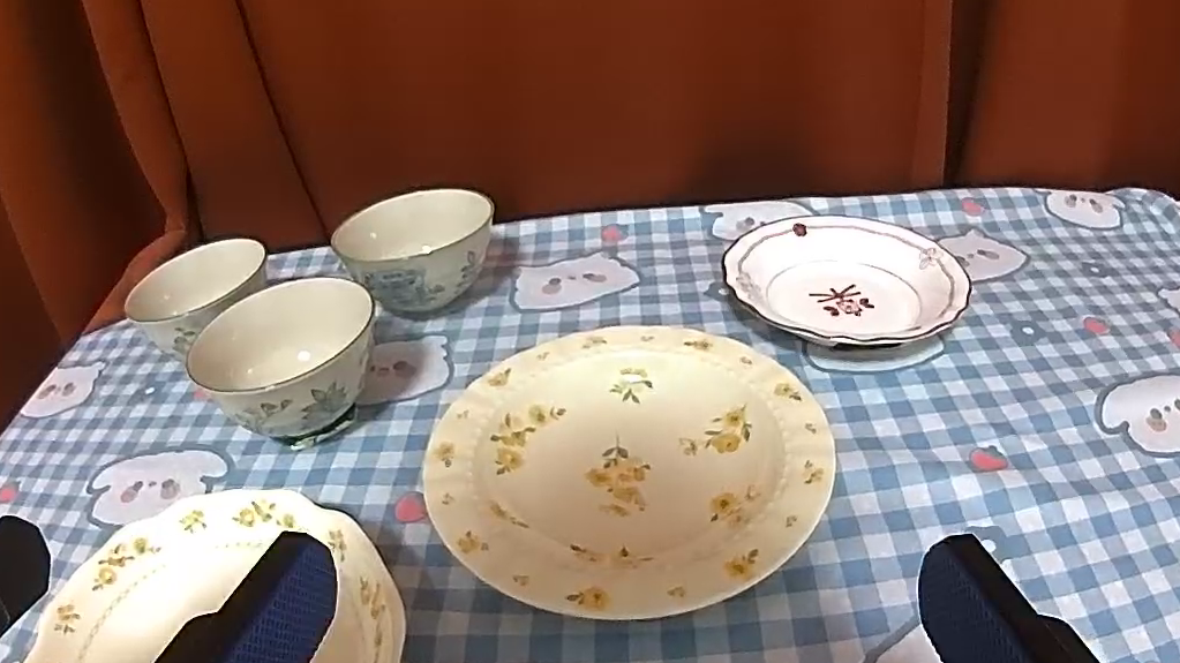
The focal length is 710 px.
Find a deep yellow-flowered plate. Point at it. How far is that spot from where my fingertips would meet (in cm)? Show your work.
Where the fingertips would meet: at (630, 534), depth ≈ 12.9 cm
Deep yellow-flowered plate: at (614, 472), depth ≈ 37.3 cm
Ahead = object depth − fingertip depth = 37.3 − 12.9 = 24.4 cm
Right of the fingertips ≈ -0.7 cm
Down from the fingertips ≈ 3.4 cm
Total distance = √(ahead² + right² + down²) = √(24.4² + (-0.7)² + 3.4²) = 24.6 cm
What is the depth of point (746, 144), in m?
0.613
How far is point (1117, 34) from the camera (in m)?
0.531
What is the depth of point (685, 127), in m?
0.601
